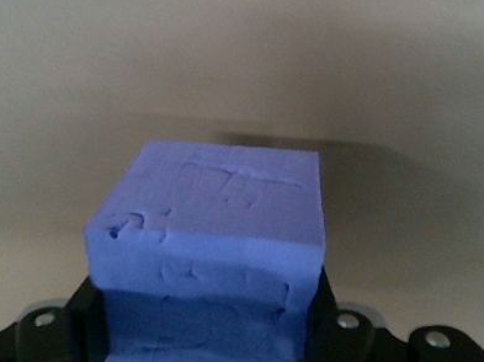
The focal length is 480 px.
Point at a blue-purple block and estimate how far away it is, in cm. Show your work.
Position in the image: (206, 239)
Endpoints: (89, 270), (319, 270)
Size in pixels = 319 - 89 = 230 px
Real size ~ 6.1 cm
Distance from the camera = focal length * real size / size in pixels = 480 * 6.1 / 230 = 12.7 cm
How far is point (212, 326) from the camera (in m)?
0.128
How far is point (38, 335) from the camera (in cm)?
10.7
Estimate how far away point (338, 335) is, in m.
0.109
